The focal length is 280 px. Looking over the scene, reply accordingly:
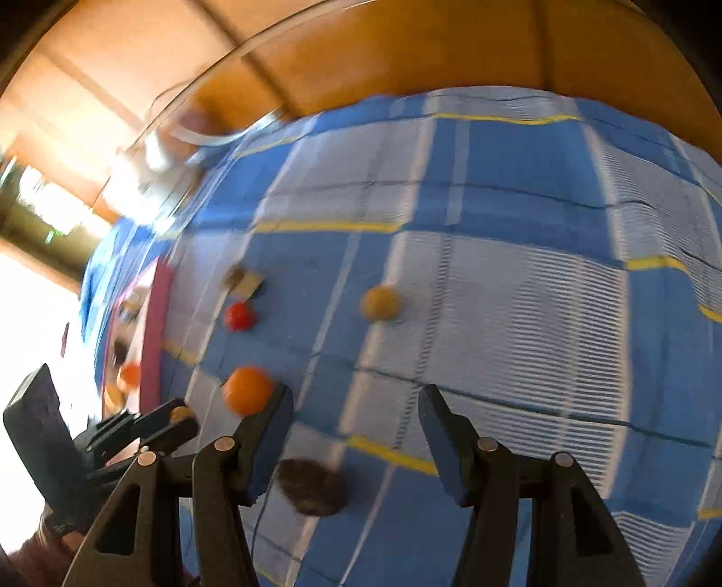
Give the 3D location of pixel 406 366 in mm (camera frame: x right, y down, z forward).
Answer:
(32, 32, 167)

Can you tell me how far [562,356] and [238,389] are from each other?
20.8 cm

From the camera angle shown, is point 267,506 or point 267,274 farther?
point 267,274

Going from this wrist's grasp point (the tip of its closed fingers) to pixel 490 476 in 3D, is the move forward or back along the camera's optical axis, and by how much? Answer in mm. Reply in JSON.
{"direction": "back", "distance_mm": 72}

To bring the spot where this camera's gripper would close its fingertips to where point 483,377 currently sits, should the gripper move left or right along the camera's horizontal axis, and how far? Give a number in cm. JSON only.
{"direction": "right", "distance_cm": 7.3}

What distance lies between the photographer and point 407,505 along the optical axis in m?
0.134

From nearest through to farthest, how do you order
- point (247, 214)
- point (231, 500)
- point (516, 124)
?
point (231, 500) → point (516, 124) → point (247, 214)

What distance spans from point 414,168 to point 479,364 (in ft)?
0.566

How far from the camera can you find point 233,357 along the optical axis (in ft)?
0.751

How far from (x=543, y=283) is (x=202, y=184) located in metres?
0.527

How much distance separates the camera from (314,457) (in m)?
0.169

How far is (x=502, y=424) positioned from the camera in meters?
0.131

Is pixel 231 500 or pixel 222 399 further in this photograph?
pixel 222 399

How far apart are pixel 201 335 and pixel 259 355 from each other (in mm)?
90

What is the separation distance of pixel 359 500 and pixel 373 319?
0.117m

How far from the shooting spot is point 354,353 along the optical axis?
0.185 metres

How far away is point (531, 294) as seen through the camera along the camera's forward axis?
0.486ft

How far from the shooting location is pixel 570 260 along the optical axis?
0.140 meters

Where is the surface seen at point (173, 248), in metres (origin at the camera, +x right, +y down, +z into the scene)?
(-0.280, -0.104, 0.354)

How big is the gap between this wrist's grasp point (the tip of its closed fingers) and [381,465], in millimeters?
60

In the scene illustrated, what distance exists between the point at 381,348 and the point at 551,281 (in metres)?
0.121

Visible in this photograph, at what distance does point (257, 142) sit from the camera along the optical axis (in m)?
0.366

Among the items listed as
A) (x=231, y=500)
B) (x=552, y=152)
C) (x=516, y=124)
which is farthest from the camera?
(x=516, y=124)

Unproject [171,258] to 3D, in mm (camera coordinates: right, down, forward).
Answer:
(-277, -86, 346)

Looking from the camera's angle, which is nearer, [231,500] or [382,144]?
[231,500]

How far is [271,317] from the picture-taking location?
0.742 ft

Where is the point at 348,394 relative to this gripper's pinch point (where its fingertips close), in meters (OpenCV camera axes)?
(-0.006, 0.015, 0.047)
